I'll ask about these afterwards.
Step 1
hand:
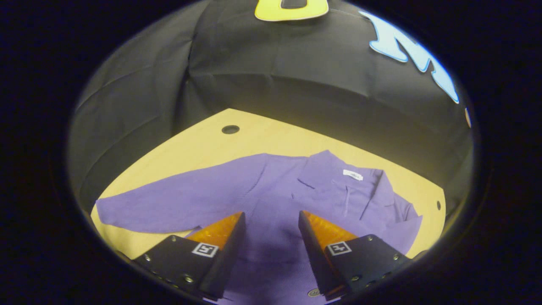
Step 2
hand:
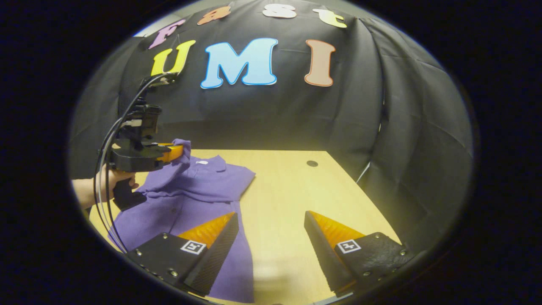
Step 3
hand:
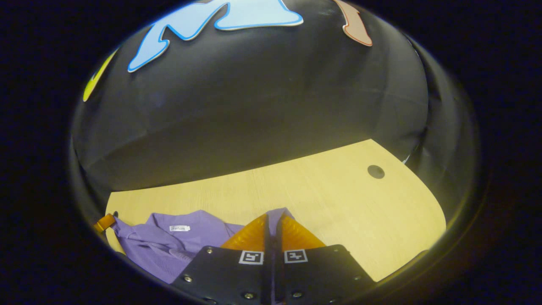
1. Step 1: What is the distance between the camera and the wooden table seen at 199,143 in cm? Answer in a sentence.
The image puts the wooden table seen at 199,143 at a depth of 32.0cm.
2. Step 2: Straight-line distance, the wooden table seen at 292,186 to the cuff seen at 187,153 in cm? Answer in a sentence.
Between the wooden table seen at 292,186 and the cuff seen at 187,153, the distance is 33.5cm.
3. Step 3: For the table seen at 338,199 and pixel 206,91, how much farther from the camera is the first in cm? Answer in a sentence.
The extra depth of the table seen at 338,199 over pixel 206,91 is 5.1cm.
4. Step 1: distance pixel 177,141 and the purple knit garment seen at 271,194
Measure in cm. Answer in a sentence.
Taking depth into account, pixel 177,141 and the purple knit garment seen at 271,194 are 31.7cm apart.
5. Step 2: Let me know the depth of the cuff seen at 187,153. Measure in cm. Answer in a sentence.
The distance between the camera and the cuff seen at 187,153 comes out to 30.4cm.
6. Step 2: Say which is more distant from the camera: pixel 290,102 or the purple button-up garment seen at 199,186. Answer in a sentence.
Of pixel 290,102 and the purple button-up garment seen at 199,186, the one with the larger depth is pixel 290,102.
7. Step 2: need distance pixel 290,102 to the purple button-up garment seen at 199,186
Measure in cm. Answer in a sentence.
The vector from pixel 290,102 to the purple button-up garment seen at 199,186 has a length of 52.9cm.
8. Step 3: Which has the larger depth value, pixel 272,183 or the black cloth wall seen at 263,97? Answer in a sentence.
Seen from the camera, of pixel 272,183 and the black cloth wall seen at 263,97 the further one is pixel 272,183.
